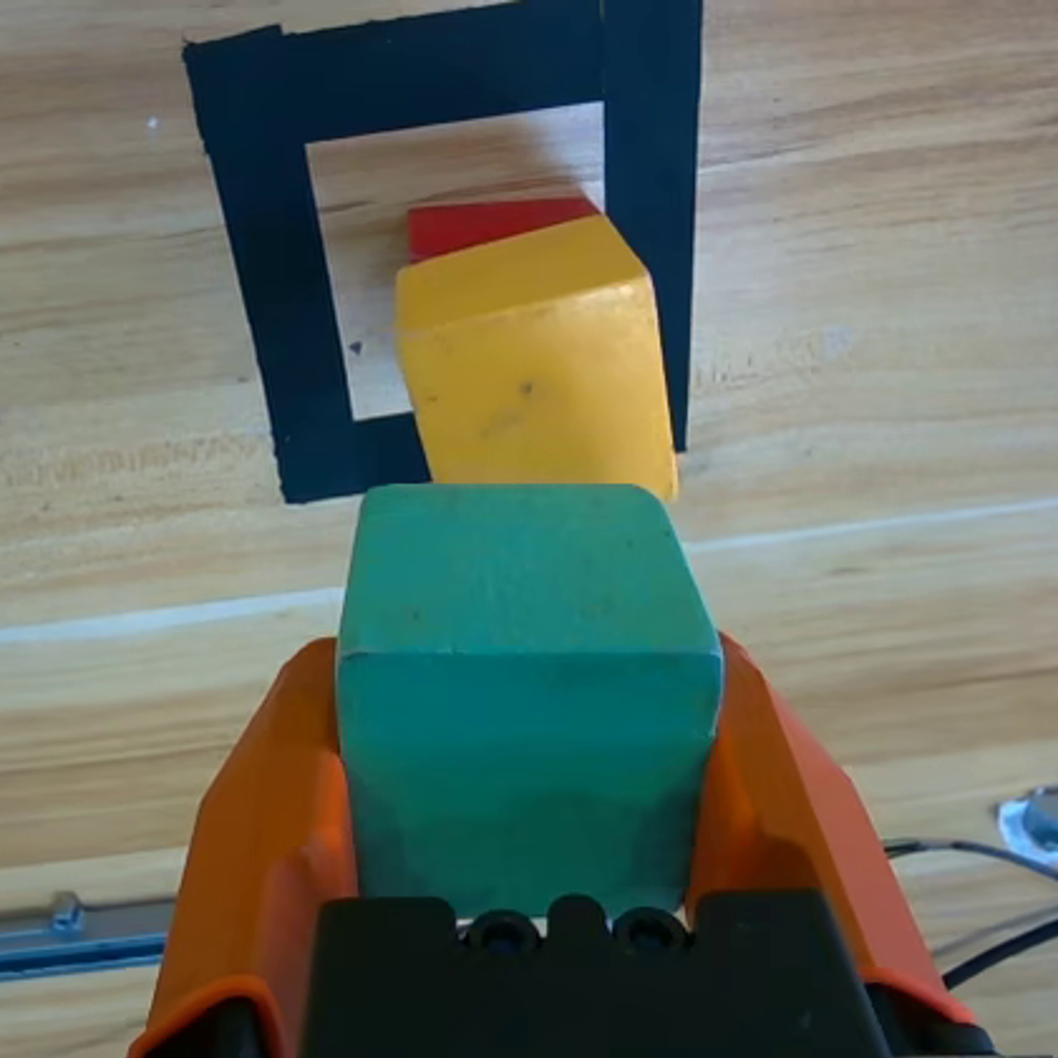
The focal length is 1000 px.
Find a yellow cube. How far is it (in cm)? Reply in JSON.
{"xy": [537, 379], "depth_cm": 15.3}
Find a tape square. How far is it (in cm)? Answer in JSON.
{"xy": [250, 265], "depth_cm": 21.7}
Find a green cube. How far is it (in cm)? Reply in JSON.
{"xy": [525, 693], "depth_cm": 10.4}
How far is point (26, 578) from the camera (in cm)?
25.9
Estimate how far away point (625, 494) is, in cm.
12.5
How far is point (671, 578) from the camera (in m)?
0.111
